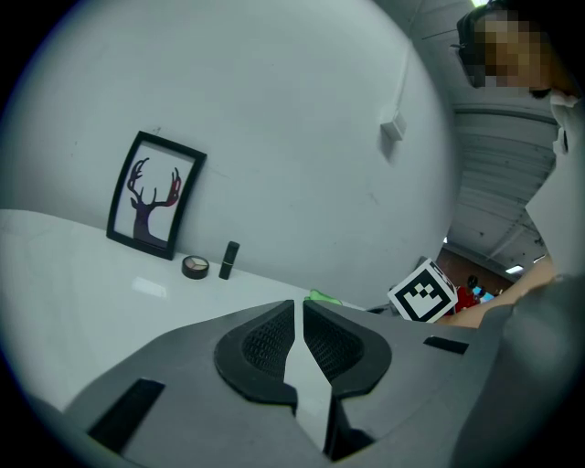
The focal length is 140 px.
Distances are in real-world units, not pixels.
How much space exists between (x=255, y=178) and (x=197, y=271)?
0.21 m

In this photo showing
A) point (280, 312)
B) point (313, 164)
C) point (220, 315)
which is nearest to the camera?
point (280, 312)

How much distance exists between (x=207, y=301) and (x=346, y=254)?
1.355ft

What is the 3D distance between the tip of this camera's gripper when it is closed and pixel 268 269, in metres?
0.25

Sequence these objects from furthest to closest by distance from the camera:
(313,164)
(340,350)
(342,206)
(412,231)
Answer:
(412,231) → (342,206) → (313,164) → (340,350)

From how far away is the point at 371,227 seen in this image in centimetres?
45.8

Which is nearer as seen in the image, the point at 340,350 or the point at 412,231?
the point at 340,350

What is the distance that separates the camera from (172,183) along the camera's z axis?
0.627 ft

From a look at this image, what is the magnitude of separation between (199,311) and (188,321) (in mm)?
23

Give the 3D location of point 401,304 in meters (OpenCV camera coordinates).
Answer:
(0.131, 0.088, 0.132)

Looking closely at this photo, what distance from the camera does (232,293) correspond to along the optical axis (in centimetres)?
22.2

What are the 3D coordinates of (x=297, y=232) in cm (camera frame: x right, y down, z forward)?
(0.8, 0.0, 34.5)

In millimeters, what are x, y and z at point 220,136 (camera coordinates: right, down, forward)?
(-139, -182, 212)

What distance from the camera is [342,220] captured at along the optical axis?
0.39 m

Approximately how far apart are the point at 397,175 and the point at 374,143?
0.18m

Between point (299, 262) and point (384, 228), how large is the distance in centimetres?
38.1

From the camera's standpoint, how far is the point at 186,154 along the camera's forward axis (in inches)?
7.52

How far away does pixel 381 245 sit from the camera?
52.7 centimetres

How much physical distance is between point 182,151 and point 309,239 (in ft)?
1.12

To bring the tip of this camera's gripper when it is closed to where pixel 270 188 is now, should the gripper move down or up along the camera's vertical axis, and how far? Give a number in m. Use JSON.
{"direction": "up", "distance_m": 0.148}

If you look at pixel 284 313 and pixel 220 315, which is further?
pixel 220 315

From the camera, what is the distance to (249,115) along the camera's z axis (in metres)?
0.21

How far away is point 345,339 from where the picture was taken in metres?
0.06

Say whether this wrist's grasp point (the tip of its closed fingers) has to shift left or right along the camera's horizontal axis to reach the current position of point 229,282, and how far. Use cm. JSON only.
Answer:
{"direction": "left", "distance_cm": 13.2}

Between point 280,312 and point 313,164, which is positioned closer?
point 280,312

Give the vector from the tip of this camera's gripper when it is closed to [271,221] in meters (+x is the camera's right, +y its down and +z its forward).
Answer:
(-0.059, -0.079, 0.200)

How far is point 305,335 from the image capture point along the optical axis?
0.10 meters
